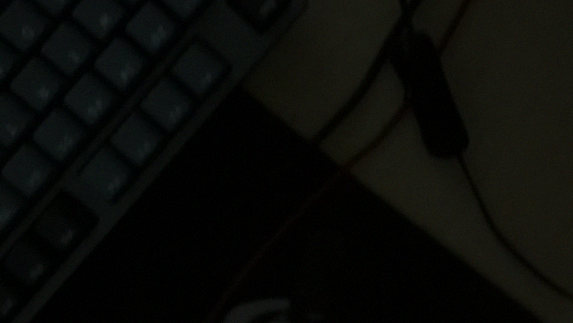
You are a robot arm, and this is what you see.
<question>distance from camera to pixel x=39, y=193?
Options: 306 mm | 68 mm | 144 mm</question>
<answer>306 mm</answer>
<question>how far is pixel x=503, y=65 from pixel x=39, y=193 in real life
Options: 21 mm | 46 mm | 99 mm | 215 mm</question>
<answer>215 mm</answer>
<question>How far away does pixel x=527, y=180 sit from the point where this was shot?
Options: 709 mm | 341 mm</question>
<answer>341 mm</answer>
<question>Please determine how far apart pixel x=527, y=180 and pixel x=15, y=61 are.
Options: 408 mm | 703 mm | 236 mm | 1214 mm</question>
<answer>236 mm</answer>
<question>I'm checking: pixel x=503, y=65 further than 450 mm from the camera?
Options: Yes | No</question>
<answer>No</answer>
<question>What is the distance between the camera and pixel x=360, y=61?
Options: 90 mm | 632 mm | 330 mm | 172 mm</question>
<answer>330 mm</answer>
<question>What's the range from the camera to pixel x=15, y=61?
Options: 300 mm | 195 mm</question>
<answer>300 mm</answer>
